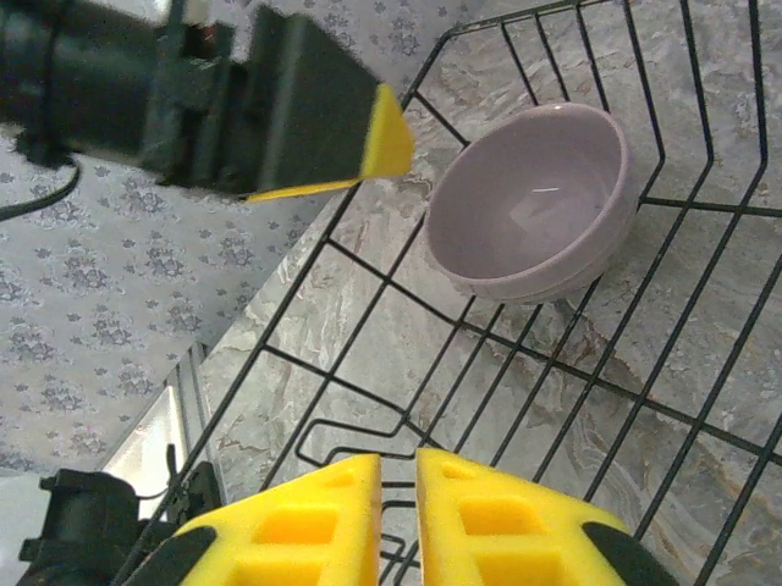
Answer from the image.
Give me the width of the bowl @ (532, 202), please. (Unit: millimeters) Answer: 114
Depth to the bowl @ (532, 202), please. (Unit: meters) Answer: 0.30
